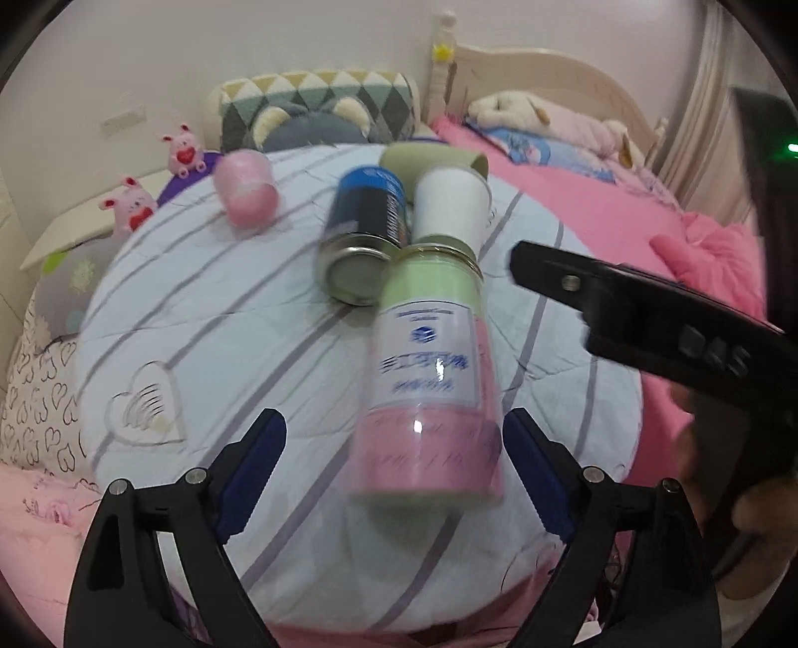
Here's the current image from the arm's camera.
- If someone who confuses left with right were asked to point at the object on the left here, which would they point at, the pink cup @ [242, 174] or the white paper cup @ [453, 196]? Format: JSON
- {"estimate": "the white paper cup"}
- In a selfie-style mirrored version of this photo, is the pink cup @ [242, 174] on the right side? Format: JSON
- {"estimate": "yes"}
